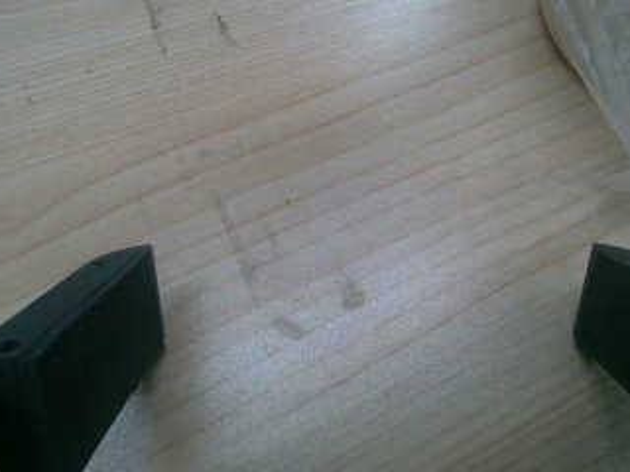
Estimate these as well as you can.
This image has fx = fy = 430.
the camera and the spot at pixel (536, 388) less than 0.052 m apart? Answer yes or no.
no
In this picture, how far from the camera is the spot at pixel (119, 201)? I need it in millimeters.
119 mm
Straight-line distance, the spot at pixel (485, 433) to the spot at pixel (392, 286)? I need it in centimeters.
3.9 cm
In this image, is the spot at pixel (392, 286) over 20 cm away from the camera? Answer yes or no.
no
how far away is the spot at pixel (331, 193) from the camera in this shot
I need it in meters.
0.120 m
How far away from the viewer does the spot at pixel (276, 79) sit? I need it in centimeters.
13.4 cm
